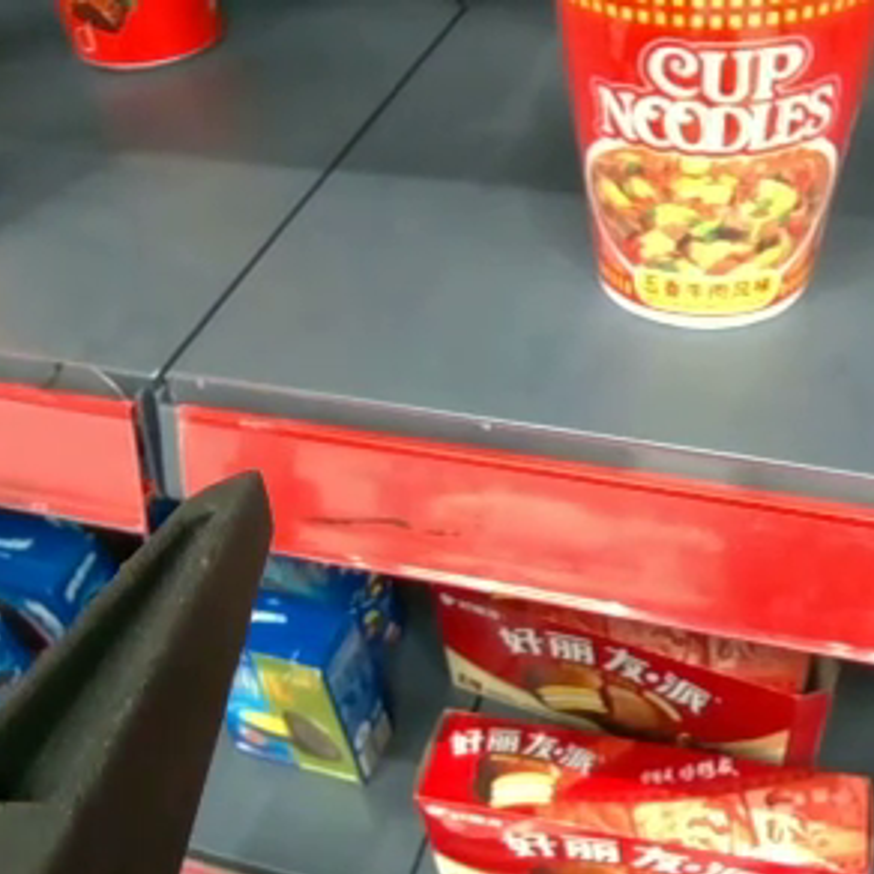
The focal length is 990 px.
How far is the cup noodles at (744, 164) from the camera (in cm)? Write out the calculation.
Actual size: about 7.2 cm
Opposite edges: (582, 164), (842, 164)
Apparent size = 842 - 582 = 260 px
Distance from the camera = focal length * actual size / apparent size = 990 * 7.2 / 260 = 27.4 cm
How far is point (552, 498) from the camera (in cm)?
27.1
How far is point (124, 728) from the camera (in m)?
0.083
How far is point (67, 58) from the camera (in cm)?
43.4
